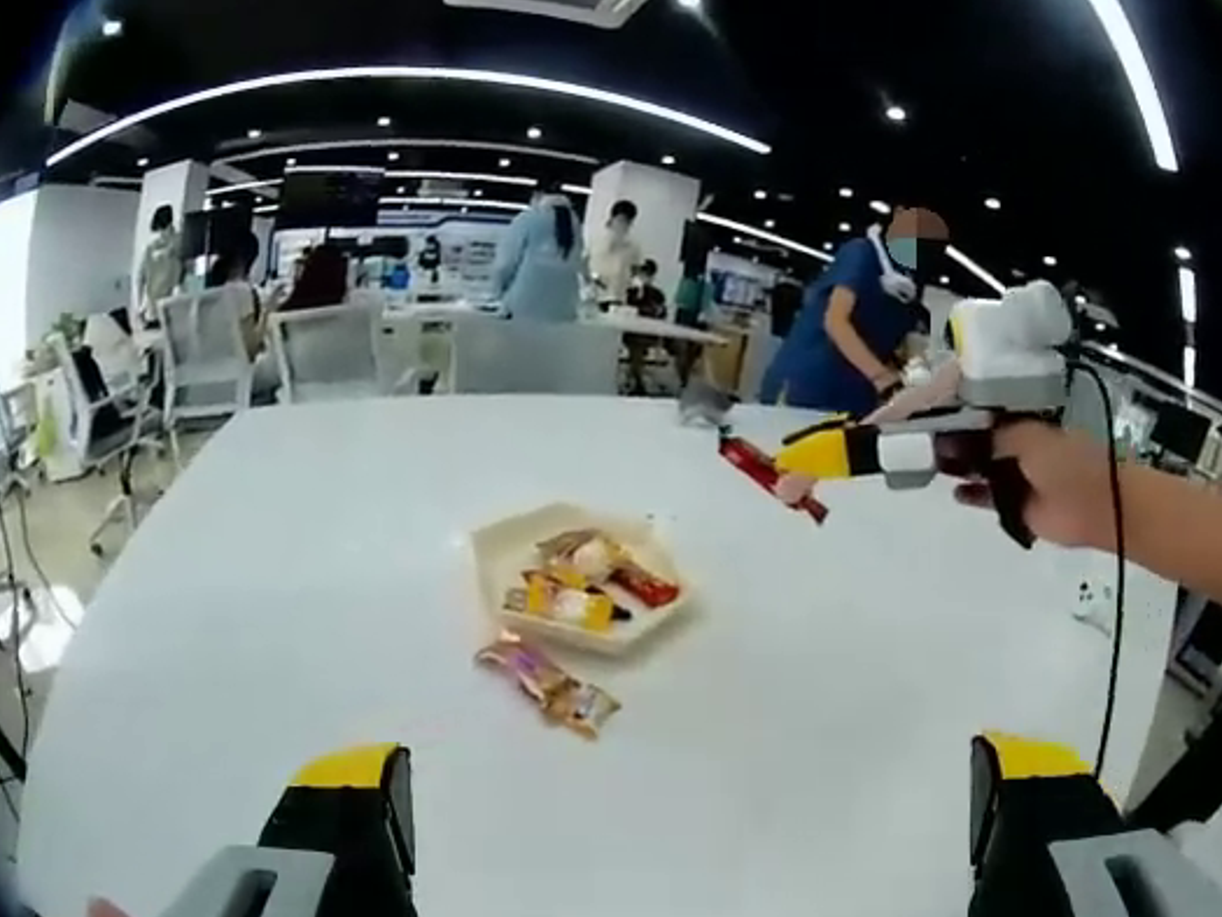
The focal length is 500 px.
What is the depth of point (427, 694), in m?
0.302
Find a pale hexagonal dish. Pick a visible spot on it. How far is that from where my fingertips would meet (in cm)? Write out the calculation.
Where the fingertips would meet: at (672, 707), depth ≈ 12.4 cm
Pale hexagonal dish: at (507, 544), depth ≈ 46.4 cm
Forward = object depth - fingertip depth = 46.4 - 12.4 = 34.0 cm
Right of the fingertips ≈ -16.9 cm
Down from the fingertips ≈ -2.3 cm
Total distance = √(forward² + right² + down²) = √(34.0² + (-16.9)² + (-2.3)²) = 38.0 cm
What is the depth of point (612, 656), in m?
0.381
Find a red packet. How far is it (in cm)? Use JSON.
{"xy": [740, 451], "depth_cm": 32.7}
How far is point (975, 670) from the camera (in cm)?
43.2
